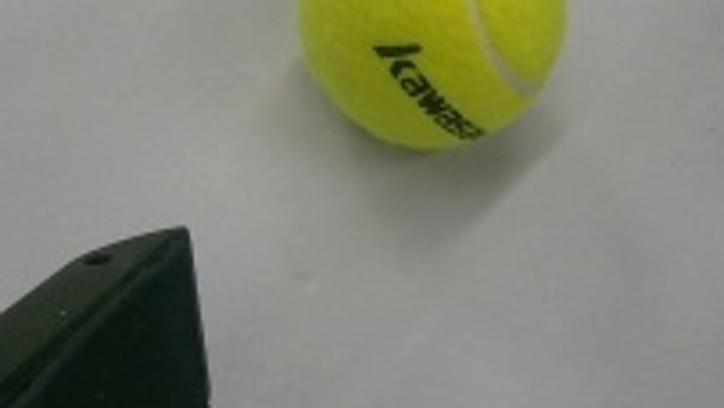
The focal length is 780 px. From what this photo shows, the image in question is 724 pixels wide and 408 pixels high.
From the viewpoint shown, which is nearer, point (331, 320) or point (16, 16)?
point (331, 320)

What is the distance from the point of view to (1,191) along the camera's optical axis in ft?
0.646

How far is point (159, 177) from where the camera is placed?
20.3cm

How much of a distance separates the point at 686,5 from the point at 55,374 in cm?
25.2

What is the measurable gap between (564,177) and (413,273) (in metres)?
0.056

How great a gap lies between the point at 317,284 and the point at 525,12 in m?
0.081

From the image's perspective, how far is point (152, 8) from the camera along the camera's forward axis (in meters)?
0.228

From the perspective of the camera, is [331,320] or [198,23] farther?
[198,23]

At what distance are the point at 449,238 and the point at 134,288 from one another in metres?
0.131

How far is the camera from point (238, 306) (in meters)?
0.190

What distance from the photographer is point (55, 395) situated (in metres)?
0.071

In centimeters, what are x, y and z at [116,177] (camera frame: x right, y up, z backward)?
(-5.8, 0.6, -20.2)

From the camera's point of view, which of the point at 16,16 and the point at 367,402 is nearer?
the point at 367,402

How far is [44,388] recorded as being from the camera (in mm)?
69

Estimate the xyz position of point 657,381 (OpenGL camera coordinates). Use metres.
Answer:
(0.078, -0.047, -0.194)

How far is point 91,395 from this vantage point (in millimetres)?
76

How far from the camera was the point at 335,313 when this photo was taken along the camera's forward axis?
19.2 centimetres
